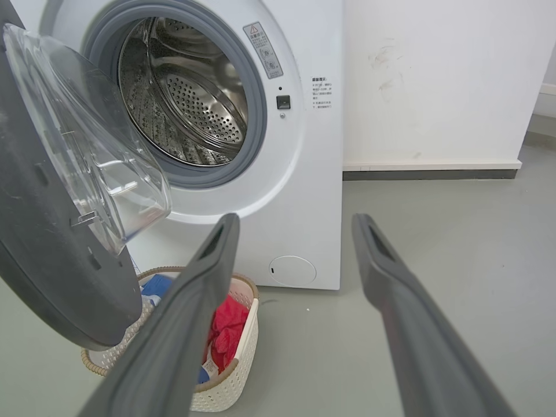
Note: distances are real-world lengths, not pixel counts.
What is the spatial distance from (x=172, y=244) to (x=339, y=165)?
0.439m

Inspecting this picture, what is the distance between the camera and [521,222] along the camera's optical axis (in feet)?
2.785

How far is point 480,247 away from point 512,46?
2.067 feet

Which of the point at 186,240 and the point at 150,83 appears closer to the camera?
the point at 186,240

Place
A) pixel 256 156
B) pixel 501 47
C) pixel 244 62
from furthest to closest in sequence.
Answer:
pixel 501 47, pixel 256 156, pixel 244 62

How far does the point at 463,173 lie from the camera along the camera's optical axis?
1.069 m

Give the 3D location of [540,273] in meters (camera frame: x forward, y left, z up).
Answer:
(0.688, -0.675, -0.168)

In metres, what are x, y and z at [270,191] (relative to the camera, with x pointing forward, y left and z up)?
(0.572, 0.016, 0.035)

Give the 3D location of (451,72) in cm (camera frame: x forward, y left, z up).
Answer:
(89.2, -56.5, 44.4)

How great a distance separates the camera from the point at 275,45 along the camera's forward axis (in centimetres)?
42.2

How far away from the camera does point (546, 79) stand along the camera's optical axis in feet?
3.913

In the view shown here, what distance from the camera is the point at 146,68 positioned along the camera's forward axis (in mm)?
837

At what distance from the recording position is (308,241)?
0.617 meters

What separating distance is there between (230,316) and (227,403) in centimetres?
14.9

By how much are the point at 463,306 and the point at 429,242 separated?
0.735ft

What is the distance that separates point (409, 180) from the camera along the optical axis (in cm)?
112.9

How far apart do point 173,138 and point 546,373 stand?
1056 millimetres

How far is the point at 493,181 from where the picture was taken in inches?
41.13

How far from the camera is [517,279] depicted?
0.687m

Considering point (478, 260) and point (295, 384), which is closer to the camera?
point (295, 384)

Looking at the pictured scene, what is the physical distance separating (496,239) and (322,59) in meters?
0.771

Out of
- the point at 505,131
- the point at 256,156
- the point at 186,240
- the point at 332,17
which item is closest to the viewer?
the point at 332,17

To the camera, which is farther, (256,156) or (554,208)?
(554,208)
